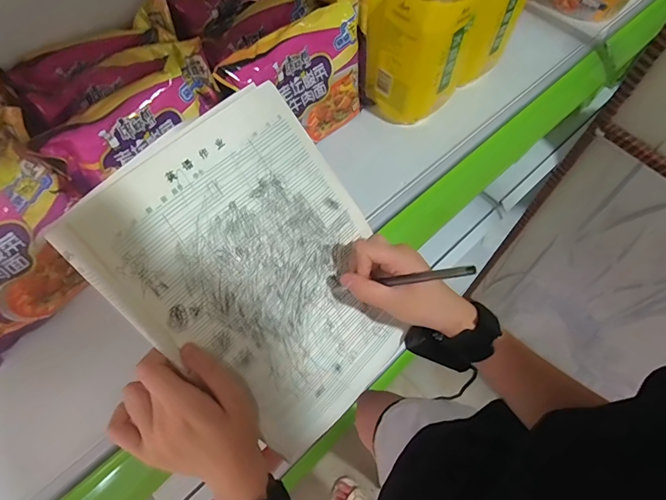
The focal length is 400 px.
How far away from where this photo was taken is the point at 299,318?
38.0 centimetres

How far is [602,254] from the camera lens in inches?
32.56

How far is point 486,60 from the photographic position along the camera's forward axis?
0.510 m

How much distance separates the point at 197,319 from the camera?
333 mm

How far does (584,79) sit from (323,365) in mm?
588

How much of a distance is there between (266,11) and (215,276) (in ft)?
0.908

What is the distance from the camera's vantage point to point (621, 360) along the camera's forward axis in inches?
33.97

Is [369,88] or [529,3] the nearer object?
[369,88]

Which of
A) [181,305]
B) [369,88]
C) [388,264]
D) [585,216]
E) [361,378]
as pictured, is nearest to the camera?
[181,305]

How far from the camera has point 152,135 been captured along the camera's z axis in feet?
1.149

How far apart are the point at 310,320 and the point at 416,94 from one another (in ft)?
0.925

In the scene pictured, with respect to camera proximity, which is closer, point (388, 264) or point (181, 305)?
point (181, 305)

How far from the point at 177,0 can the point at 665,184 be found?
0.720 meters

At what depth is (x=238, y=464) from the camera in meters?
0.317

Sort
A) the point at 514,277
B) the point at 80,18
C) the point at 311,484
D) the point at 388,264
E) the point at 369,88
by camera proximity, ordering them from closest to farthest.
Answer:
the point at 388,264
the point at 369,88
the point at 80,18
the point at 514,277
the point at 311,484

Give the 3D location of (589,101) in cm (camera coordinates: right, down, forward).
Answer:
(66.0, -38.1, 104.2)

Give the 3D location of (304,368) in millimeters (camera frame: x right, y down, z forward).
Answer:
(-27, 112, 384)

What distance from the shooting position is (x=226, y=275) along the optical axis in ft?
1.114

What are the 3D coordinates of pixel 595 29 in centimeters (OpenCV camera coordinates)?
(39.1, -32.8, 60.2)

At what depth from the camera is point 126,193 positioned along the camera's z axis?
291 mm

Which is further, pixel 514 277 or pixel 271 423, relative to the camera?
pixel 514 277

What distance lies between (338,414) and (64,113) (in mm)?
372

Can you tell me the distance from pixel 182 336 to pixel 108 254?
0.289 ft
